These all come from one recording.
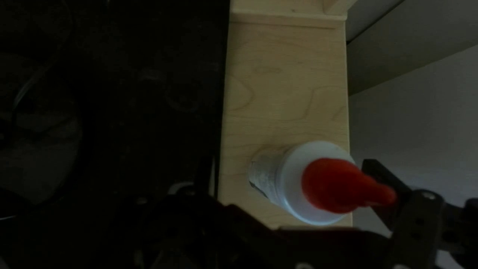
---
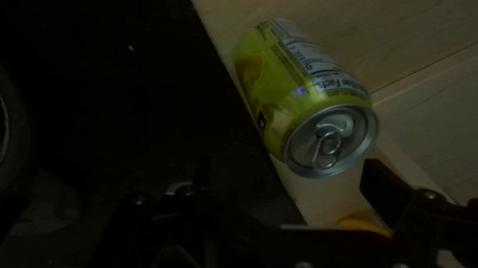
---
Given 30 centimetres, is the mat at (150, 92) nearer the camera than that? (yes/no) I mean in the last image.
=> Yes.
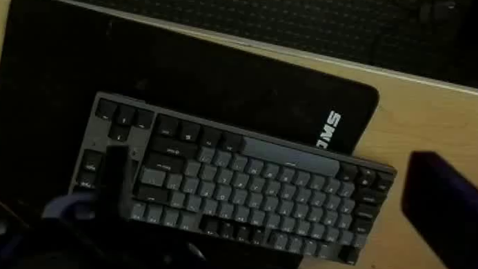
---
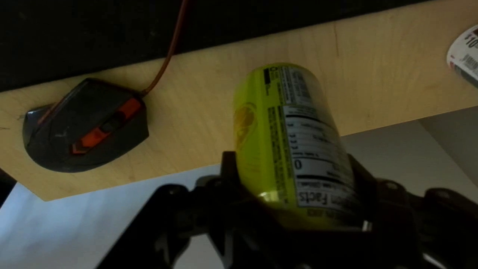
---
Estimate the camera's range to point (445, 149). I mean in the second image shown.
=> That's 34.9 centimetres.
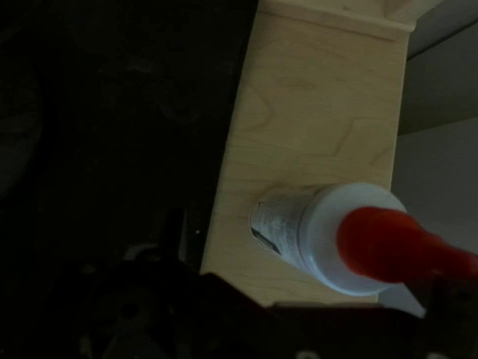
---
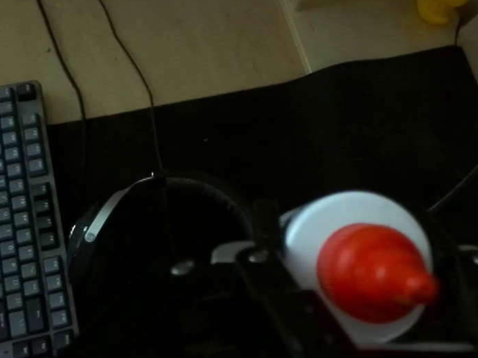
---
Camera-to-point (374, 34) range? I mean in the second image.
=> Maybe 24.9 centimetres.
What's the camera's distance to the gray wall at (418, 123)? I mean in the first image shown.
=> It's 57.1 centimetres away.
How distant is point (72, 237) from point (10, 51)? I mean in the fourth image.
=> approx 60.7 centimetres
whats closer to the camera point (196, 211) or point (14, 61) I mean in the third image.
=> Point (14, 61) is the nearer one.
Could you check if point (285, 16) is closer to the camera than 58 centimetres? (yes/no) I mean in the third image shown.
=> No.
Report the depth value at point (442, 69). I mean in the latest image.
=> Somewhere near 70.2 centimetres.
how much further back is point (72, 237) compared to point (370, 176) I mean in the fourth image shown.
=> By about 52.4 centimetres.
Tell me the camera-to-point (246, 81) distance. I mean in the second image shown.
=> About 19.3 centimetres.
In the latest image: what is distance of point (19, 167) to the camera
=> 57.3 centimetres from the camera.
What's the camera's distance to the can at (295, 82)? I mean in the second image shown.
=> It's roughly 14.8 centimetres from the lens.
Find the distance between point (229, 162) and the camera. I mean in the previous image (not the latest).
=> Depth: 22.4 centimetres.
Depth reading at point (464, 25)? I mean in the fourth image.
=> 20.6 centimetres, roughly.
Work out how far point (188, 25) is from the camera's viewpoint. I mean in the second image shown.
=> Around 21.7 centimetres.
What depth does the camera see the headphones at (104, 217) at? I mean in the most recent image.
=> 49.9 centimetres, roughly.
